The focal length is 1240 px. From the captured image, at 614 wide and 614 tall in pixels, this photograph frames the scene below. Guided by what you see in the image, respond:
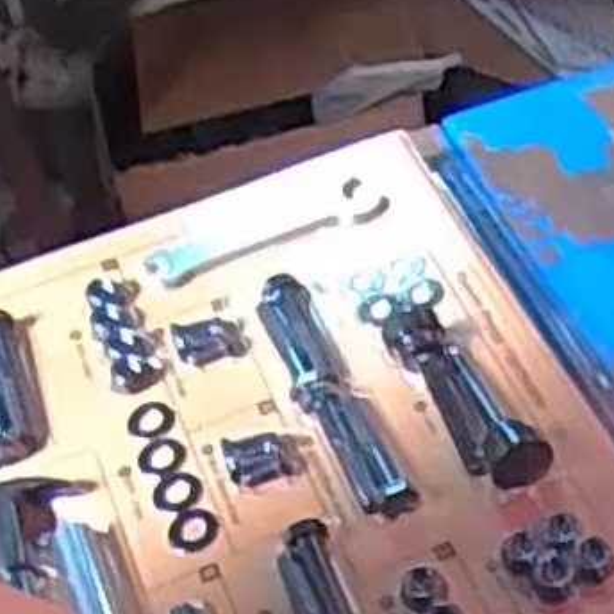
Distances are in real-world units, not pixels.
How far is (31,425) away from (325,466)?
0.139 metres

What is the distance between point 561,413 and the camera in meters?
0.521

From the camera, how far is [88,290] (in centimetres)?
60.8

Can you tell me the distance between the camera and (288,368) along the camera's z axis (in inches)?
21.80

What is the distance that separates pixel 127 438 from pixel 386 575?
139 mm

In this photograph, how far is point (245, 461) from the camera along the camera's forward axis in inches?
20.86

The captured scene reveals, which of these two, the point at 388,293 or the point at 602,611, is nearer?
the point at 602,611

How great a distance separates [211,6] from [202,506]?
5.004ft

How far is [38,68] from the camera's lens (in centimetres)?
206.5

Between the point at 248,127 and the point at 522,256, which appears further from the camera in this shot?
the point at 248,127

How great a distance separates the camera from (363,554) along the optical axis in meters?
0.490

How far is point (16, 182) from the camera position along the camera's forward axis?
1715mm

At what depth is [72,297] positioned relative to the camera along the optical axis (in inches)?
24.09

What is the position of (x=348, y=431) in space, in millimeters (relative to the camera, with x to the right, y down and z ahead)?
(18, 53, 524)

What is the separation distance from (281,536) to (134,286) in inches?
6.80

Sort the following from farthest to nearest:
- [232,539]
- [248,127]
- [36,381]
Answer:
1. [248,127]
2. [36,381]
3. [232,539]

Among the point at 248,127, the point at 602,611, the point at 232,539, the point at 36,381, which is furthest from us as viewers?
the point at 248,127

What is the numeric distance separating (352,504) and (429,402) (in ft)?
0.197

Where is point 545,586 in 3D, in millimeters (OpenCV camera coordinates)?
(90, 106, 458)

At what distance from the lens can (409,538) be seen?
19.49 inches

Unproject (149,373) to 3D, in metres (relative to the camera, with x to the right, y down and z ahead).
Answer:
(-0.070, 0.031, 0.572)
